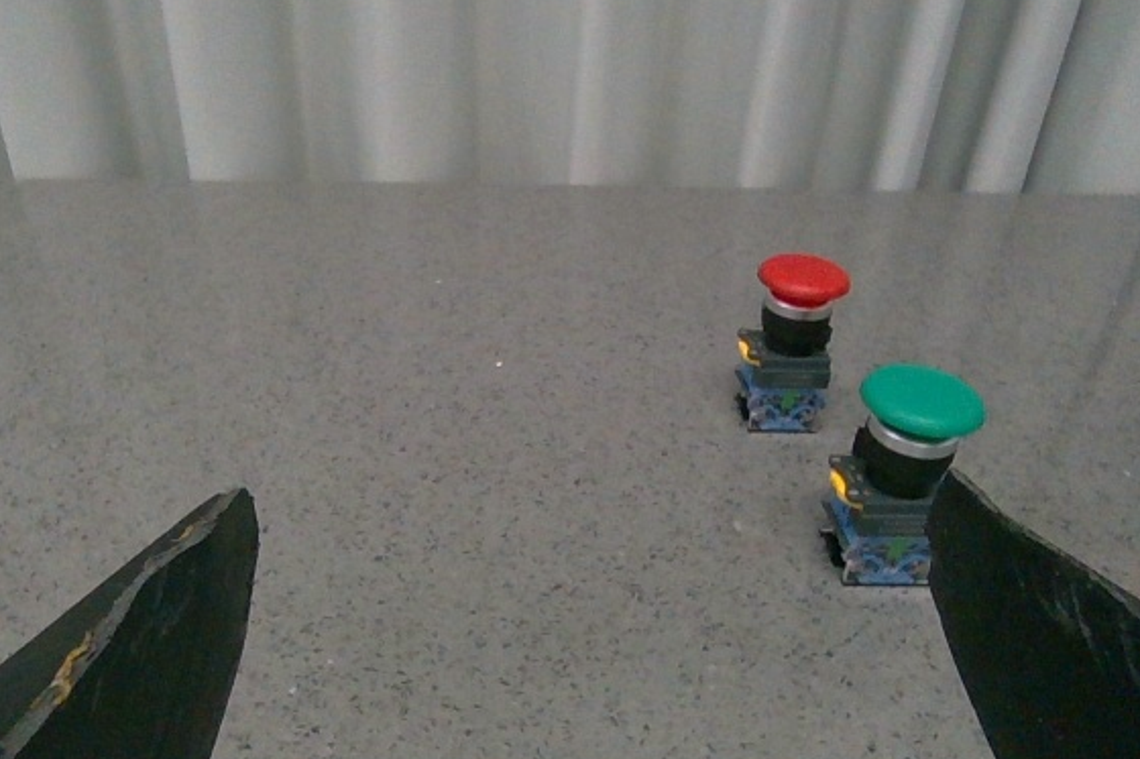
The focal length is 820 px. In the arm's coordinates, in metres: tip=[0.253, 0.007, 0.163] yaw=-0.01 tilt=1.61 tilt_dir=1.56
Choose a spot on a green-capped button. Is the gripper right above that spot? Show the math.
Green-capped button: pixel (896, 471)
Where the gripper would land: below the image
Error right in the image ≈ 0.127 m
Error up in the image ≈ 0.139 m
Image right, in the arm's axes = (cos(yaw), sin(yaw)) = (cos(-0.01), sin(-0.01)) = (1.000, -0.010)
Image up, in the arm's axes = (-sin(yaw), cos(yaw)) = (0.010, 1.000)
Move = error right × image right + error up × image up = 0.127 × (1.000, -0.010) + 0.139 × (0.010, 1.000) = (0.128, 0.138) m
Goal = tip + move = (0.253, 0.007) + (0.128, 0.138) = (0.381, 0.145) m
Length of the move = √(0.128² + 0.138²) = 0.188 m
Lined up (within 0.02 m)? 0.188 ≥ 0.02, so no
